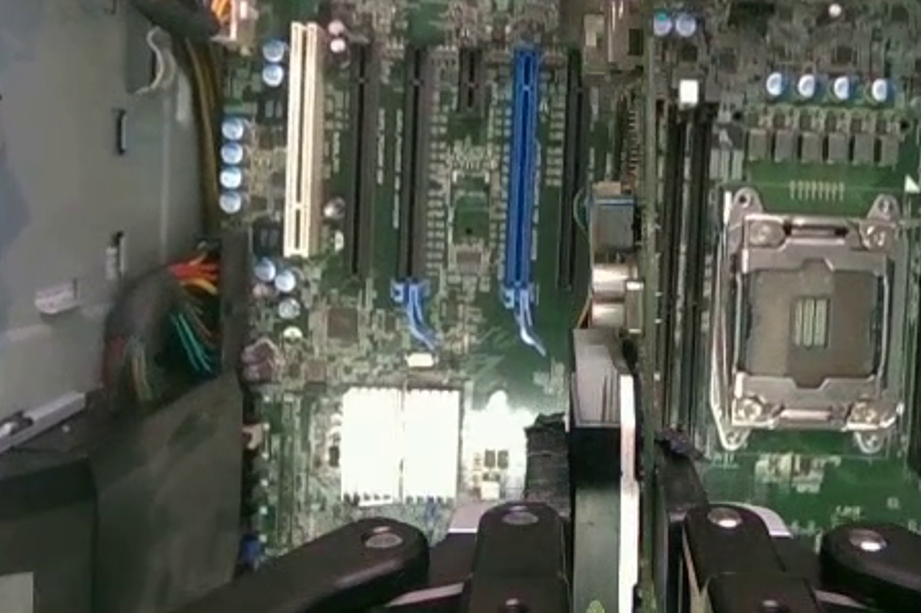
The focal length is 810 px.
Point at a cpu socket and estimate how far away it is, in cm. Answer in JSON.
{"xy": [806, 326], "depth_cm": 31.6}
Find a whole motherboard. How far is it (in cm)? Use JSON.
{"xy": [743, 192], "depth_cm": 31.5}
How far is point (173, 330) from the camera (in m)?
0.27
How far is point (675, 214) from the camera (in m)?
0.31
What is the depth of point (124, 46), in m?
0.25
